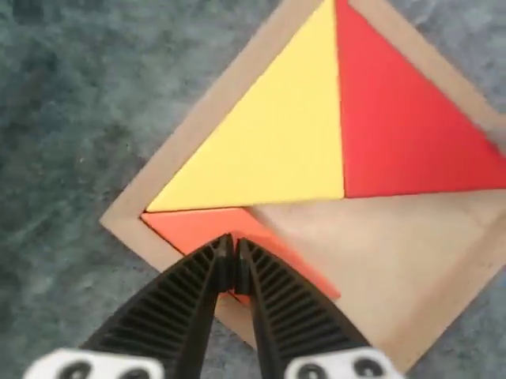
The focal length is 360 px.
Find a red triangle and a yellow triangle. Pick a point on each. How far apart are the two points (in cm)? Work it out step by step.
Red triangle: at (409, 142), depth: about 12.9 cm
Yellow triangle: at (273, 151), depth: about 12.9 cm
Gap across the image: about 4.9 cm
Depth gap = 12.9 - 12.9 = 0.0 cm
Distance = sqrt(gap across the image^2 + depth gap^2) = sqrt(4.9^2 + 0.0^2) = 4.9 cm
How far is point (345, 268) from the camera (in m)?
0.139
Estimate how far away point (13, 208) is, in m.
0.135
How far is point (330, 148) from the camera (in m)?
0.129
